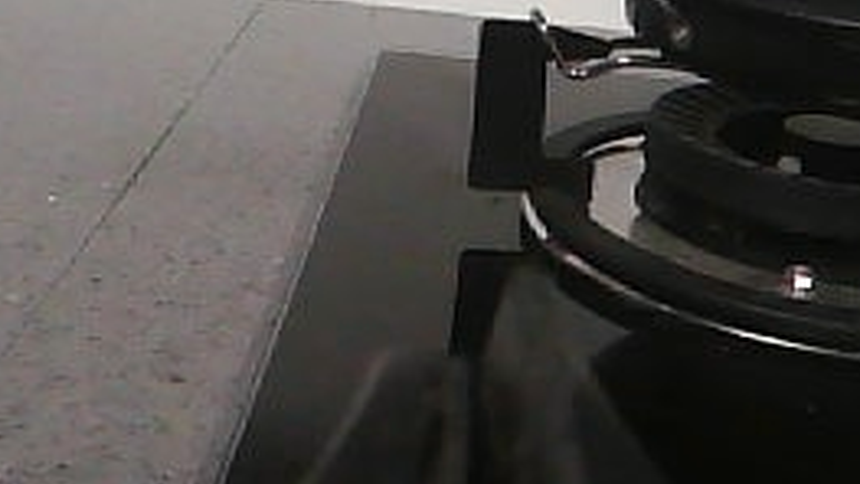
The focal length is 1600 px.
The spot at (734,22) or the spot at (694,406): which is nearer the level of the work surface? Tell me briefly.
It's the spot at (694,406).
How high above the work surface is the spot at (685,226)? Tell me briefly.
Its height is 1.7 cm.
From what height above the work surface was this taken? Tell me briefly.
The camera is at 17.2 cm.
